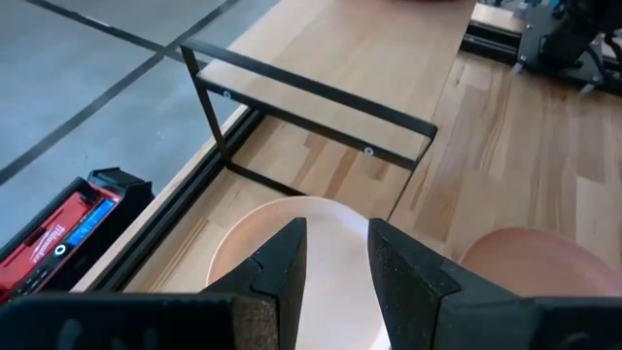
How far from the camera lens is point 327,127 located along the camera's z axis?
24.2 centimetres

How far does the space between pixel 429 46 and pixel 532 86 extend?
32.0 centimetres

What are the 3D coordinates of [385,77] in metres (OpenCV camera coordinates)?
(0.064, -0.089, 0.277)

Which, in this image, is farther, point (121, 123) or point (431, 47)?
point (121, 123)

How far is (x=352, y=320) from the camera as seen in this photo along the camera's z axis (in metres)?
0.300

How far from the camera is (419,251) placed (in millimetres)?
78

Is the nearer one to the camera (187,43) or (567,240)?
(187,43)

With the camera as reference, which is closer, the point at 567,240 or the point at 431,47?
the point at 431,47

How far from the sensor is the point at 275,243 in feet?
0.270

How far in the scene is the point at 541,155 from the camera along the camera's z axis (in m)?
0.427

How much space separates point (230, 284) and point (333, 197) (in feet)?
1.046

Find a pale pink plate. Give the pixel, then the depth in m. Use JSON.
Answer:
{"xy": [335, 262], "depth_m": 0.332}

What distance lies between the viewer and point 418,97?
26.4cm

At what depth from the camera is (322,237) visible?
34.8 cm

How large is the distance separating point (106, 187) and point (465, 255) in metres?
0.942

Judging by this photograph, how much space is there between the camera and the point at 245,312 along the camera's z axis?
0.123 ft

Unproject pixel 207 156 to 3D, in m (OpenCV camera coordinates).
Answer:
(-0.129, -0.027, 0.385)

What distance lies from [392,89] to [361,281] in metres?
0.189
